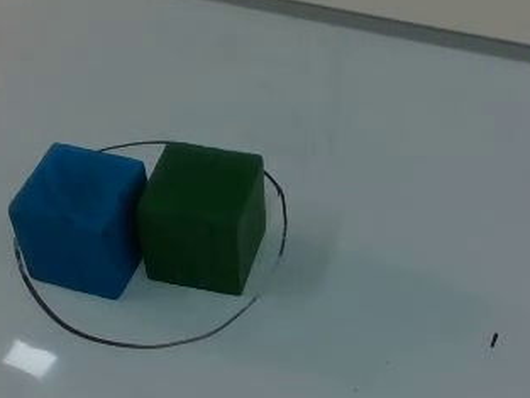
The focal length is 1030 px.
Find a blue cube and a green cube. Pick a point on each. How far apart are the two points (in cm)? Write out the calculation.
Blue cube: pixel (75, 207), depth ≈ 47.3 cm
Green cube: pixel (202, 202), depth ≈ 46.8 cm
Gap in the image plane ≈ 5.8 cm
Depth gap = 47.3 − 46.8 = 0.5 cm
Total distance = √(gap in the image plane² + depth gap²) = √(5.8² + 0.5²) = 5.8 cm
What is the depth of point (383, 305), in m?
0.49
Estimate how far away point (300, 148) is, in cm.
56.9
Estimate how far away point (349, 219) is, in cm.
53.1
